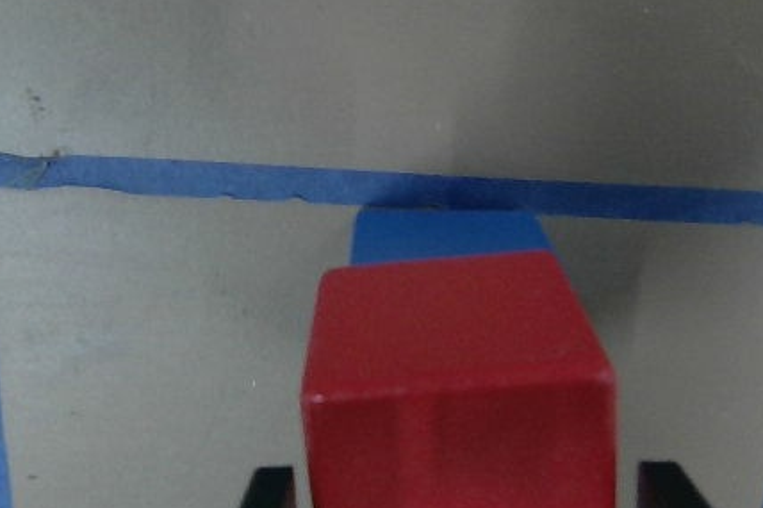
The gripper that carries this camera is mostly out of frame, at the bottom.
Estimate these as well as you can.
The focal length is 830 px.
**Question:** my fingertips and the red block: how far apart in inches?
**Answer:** The fingertips are 1.7in from the red block.

